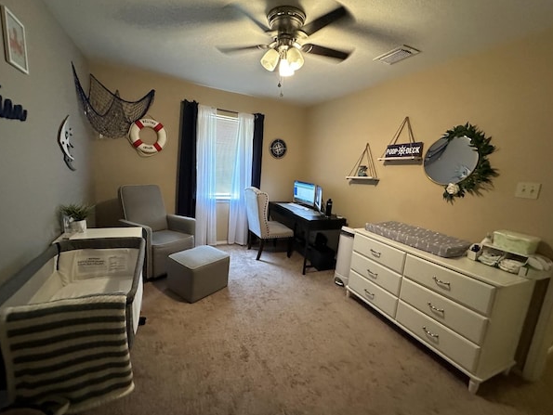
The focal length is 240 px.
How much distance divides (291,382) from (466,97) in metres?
2.56

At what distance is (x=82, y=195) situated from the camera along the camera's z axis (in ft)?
7.76

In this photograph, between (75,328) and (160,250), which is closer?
(75,328)

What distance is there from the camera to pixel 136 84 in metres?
2.88

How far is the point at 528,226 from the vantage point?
5.66ft

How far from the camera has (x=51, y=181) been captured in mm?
1659

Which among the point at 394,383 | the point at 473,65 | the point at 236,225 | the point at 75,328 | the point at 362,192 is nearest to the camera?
the point at 75,328

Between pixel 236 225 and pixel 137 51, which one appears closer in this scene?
pixel 137 51

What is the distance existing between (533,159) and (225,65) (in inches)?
106

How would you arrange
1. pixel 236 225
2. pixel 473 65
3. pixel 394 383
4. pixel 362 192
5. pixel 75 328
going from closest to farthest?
pixel 75 328, pixel 394 383, pixel 473 65, pixel 362 192, pixel 236 225

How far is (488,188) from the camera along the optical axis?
1923mm

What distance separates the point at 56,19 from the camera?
5.80 feet

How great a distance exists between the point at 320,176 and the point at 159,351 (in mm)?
3048

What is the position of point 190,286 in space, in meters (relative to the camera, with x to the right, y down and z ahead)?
(-0.80, 0.72, 2.17)

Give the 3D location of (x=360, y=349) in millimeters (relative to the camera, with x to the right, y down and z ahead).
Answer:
(624, 1069, 1836)

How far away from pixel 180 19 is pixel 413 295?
2704 mm

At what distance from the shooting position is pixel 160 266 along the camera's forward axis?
97.9 inches

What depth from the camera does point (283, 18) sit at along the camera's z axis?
156 cm

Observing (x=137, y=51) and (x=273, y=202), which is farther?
(x=273, y=202)

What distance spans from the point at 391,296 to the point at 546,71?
6.19 ft

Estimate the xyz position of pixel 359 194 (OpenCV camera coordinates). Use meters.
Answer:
(1.06, -0.17, 3.13)

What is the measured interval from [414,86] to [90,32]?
9.86 ft

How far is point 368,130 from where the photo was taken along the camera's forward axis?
9.74ft
